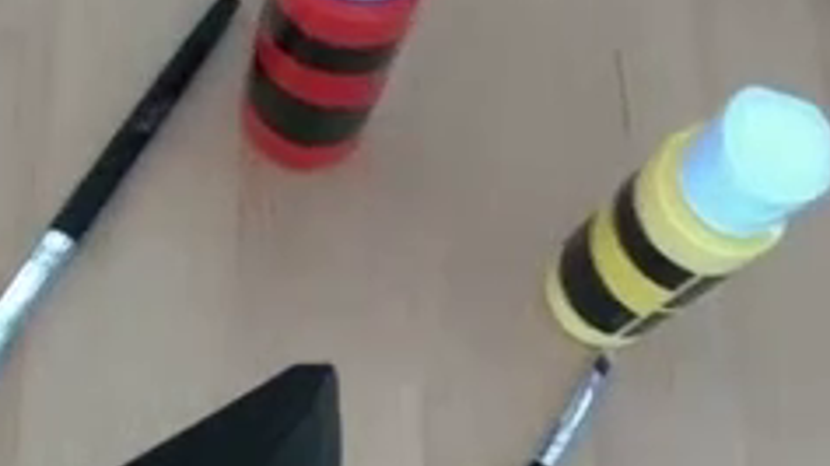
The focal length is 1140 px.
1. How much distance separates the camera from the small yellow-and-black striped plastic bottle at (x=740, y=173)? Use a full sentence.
In this image, the depth of the small yellow-and-black striped plastic bottle at (x=740, y=173) is roughly 23.2 centimeters.
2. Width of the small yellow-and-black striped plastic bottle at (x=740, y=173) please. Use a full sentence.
The true width of the small yellow-and-black striped plastic bottle at (x=740, y=173) is 3.1 centimeters.
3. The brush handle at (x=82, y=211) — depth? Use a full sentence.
The scene depth at the brush handle at (x=82, y=211) is 27.4 centimeters.
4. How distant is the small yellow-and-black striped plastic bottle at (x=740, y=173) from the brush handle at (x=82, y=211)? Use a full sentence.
The distance from the brush handle at (x=82, y=211) to the small yellow-and-black striped plastic bottle at (x=740, y=173) is 15.7 centimeters.
